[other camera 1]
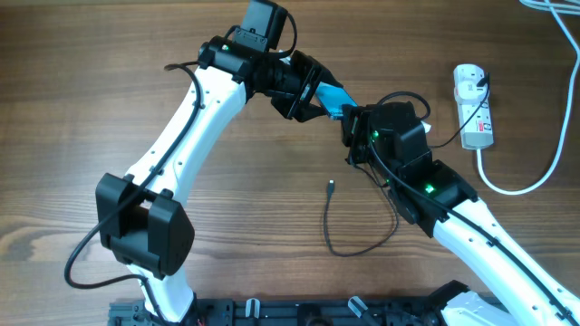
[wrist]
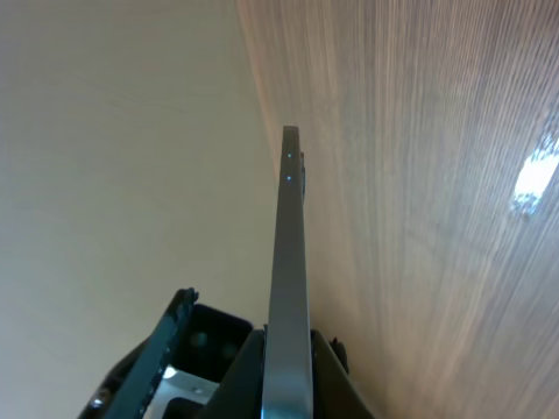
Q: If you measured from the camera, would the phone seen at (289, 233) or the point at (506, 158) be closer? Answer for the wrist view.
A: The phone seen at (289, 233).
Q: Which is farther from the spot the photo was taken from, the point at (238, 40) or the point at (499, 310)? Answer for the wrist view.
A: The point at (238, 40).
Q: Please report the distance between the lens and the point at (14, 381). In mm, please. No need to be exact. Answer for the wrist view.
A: 559 millimeters.
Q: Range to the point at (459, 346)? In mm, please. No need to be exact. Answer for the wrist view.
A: 443 millimeters.
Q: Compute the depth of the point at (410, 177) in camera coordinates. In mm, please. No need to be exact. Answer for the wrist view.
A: 362 millimeters.
